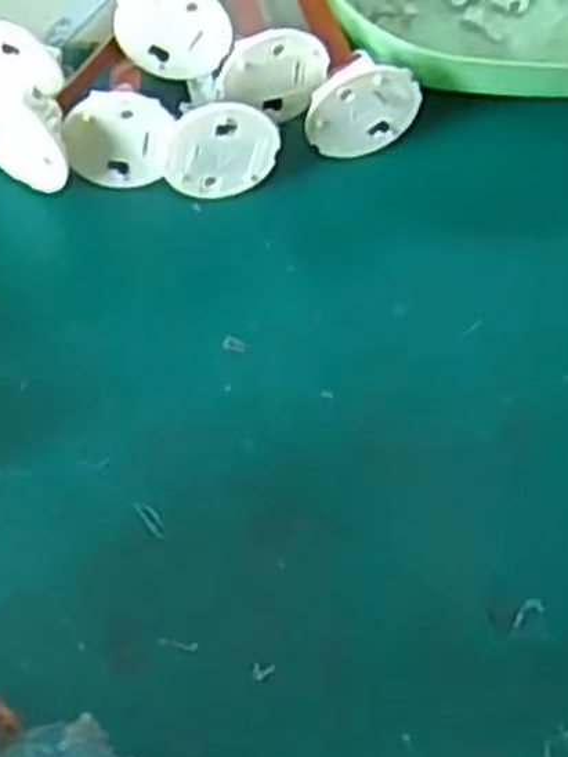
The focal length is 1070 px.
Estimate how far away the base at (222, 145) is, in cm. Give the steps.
Opposite edges: (166, 150), (279, 150)
Real size ≈ 3.8 cm
Size in pixels = 279 − 166 = 113 px
Distance from the camera = focal length × real size / size in pixels = 1070 × 3.8 / 113 = 36.0 cm
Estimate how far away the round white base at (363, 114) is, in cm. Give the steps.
Opposite edges: (308, 108), (420, 107)
Real size ≈ 3.9 cm
Size in pixels = √((420 − 308)² + (108 − 107)²) = 112 px
Distance from the camera = focal length × real size / size in pixels = 1070 × 3.9 / 112 = 37.3 cm
